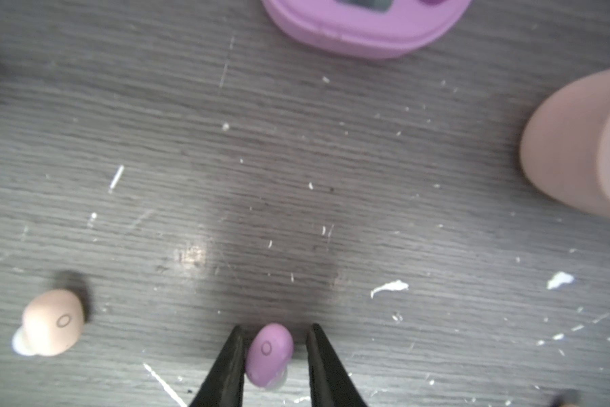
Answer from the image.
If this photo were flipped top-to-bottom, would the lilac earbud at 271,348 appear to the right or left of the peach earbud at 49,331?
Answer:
right
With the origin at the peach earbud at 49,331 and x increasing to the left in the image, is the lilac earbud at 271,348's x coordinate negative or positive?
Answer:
negative
